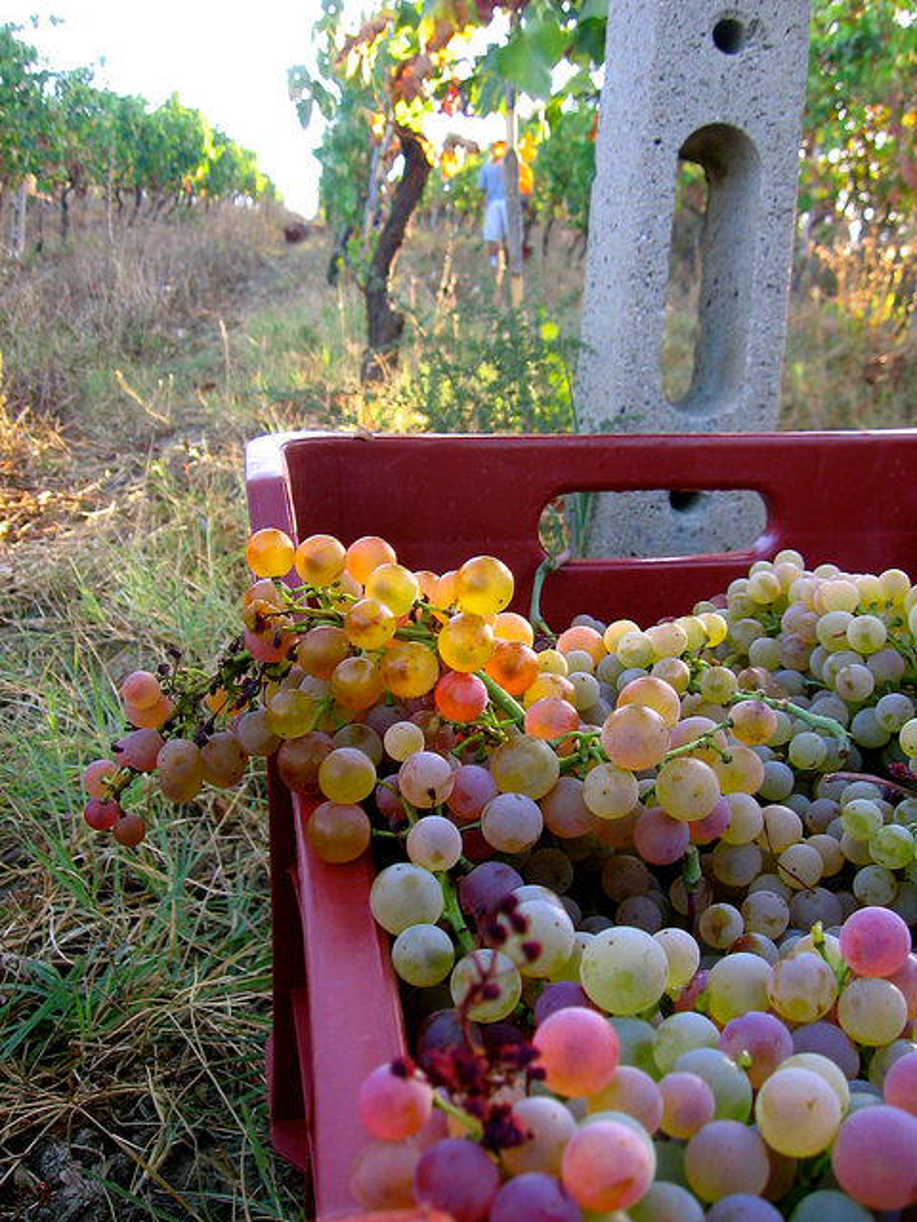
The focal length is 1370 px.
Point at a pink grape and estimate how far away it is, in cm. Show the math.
Location: (608, 1165)
Edge pixels: (568, 1186), (650, 1142)
Apparent size = √((650 − 568)² + (1186 − 1142)²) = 93 px
Actual size ≈ 1.8 cm
Distance = focal length × actual size / apparent size = 1370 × 1.8 / 93 = 26.5 cm
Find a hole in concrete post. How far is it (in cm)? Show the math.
Location: (719, 268)
Edge pixels: (711, 413), (730, 126)
Apparent size = √((730 − 711)² + (413 − 126)²) = 288 px
Actual size ≈ 16.7 cm
Distance = focal length × actual size / apparent size = 1370 × 16.7 / 288 = 79.4 cm
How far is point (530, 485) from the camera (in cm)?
49.0
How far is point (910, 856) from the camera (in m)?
0.35
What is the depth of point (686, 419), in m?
0.79
